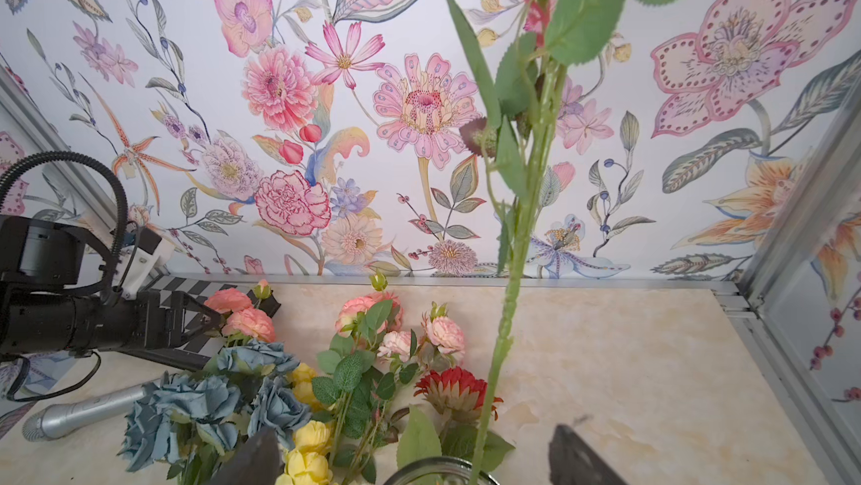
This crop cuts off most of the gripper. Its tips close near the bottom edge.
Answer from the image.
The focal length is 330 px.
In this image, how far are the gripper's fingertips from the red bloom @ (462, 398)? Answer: approx 32.0 centimetres
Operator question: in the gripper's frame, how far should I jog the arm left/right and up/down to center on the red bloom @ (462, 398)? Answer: 5.6 centimetres right, 22.3 centimetres down
